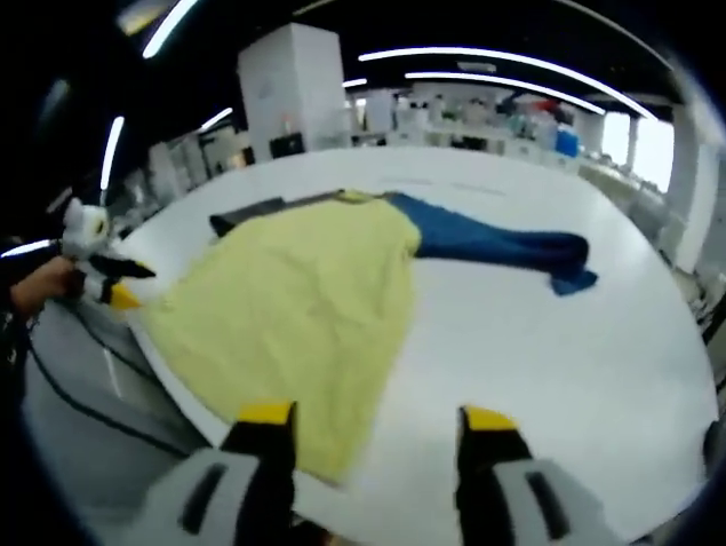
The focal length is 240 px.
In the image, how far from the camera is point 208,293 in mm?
274

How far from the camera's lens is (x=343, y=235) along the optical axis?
333mm

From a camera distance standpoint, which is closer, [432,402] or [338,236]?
[432,402]

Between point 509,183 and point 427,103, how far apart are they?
21.796ft

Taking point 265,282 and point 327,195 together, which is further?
point 327,195

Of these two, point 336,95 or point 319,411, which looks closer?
point 319,411

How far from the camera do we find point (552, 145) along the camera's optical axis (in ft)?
5.534

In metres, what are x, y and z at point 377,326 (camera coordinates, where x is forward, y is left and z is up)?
(0.195, -0.012, -0.045)

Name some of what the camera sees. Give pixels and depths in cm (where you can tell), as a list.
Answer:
- blue sleeve [501, 244]: 26.0 cm
- white pillar [289, 84]
- grey sleeve [249, 213]: 44.0 cm

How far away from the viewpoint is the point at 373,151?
992 mm

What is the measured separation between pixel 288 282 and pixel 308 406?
0.152 meters

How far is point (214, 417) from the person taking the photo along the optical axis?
139mm

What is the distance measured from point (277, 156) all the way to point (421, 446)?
3.039m

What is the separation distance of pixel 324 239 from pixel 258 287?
0.372ft

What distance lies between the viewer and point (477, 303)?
20.4cm

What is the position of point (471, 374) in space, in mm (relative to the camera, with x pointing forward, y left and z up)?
(150, -79, -73)

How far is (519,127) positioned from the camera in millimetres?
3966

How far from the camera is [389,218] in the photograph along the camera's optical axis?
35.9 cm
